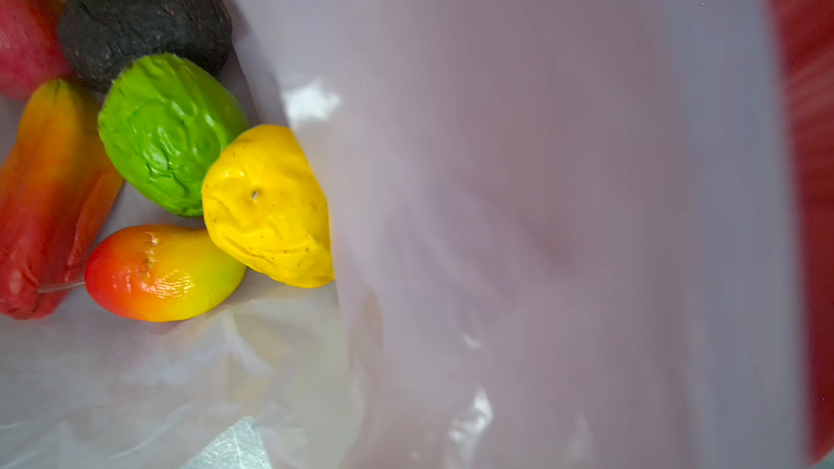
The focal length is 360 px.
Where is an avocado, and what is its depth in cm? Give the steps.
Position in the image: (126, 18)
Edge pixels: (60, 43), (228, 16)
Size in pixels = sqrt((228 - 60)**2 + (43 - 16)**2) = 170 px
Actual size ~ 8.6 cm
Depth = focal length * actual size / size in pixels = 360 * 8.6 / 170 = 18.2 cm
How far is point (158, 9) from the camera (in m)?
0.184
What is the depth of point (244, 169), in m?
0.150
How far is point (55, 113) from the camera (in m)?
0.188
